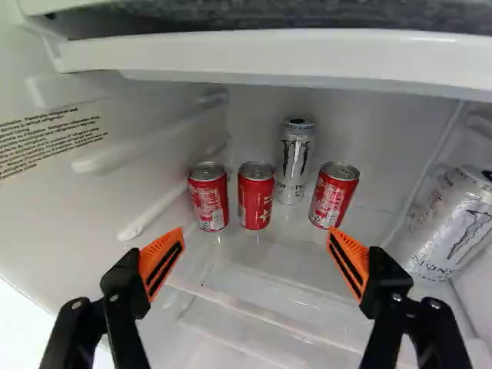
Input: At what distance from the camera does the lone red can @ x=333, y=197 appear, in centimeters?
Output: Somewhere near 27.4 cm.
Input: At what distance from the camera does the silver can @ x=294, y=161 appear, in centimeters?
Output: Somewhere near 30.8 cm.
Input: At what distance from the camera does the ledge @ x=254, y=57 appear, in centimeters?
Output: Somewhere near 8.2 cm.
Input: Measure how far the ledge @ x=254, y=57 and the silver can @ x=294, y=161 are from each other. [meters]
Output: Looks like 0.236 m.
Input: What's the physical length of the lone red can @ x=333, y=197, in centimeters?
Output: About 11.1 cm, I think.
